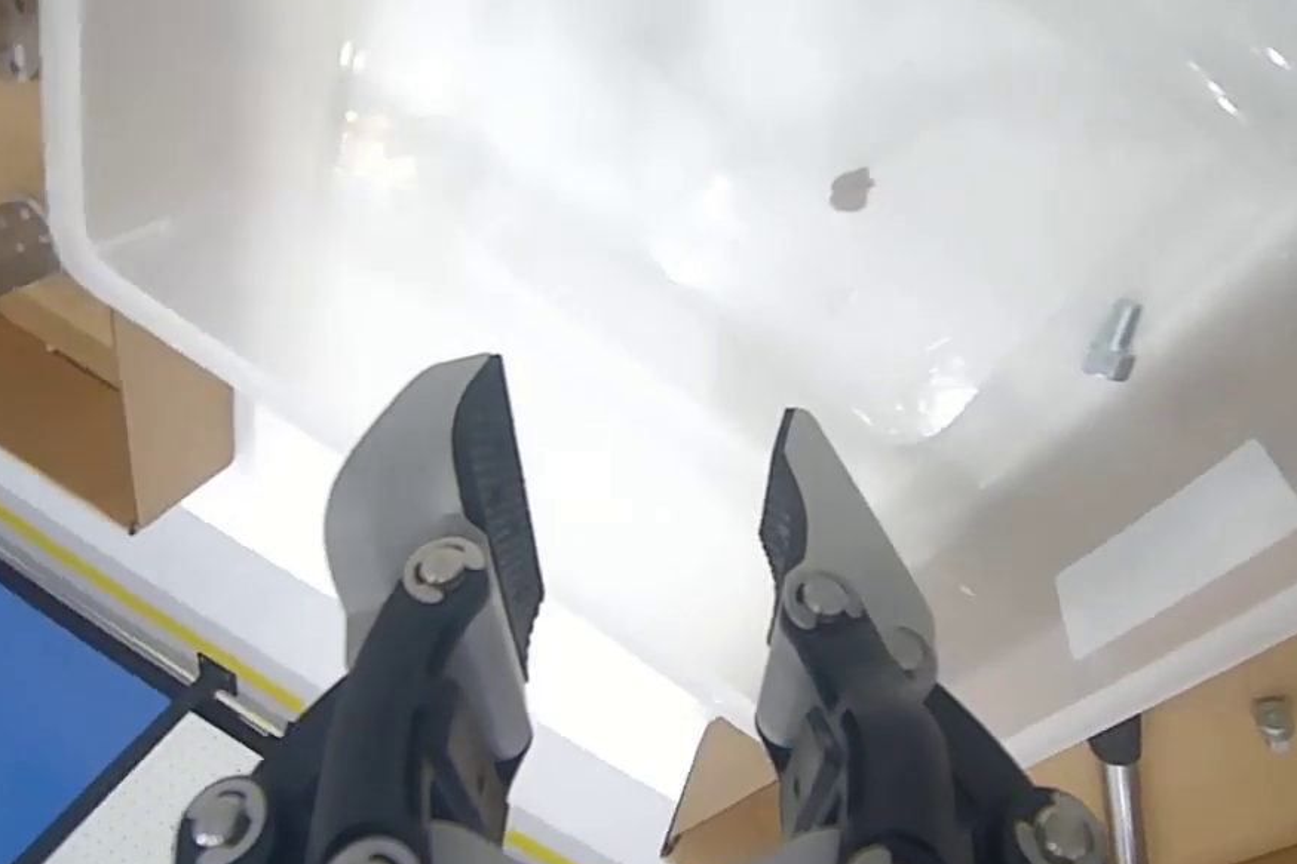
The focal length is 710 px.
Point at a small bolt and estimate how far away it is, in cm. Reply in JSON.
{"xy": [1115, 339], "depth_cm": 19.8}
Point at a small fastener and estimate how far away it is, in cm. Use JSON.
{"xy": [1271, 719], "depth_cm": 22.7}
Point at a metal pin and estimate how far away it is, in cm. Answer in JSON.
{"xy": [1127, 815], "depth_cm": 26.7}
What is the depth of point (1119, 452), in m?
0.202
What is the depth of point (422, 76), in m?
0.230
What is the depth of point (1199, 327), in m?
0.188
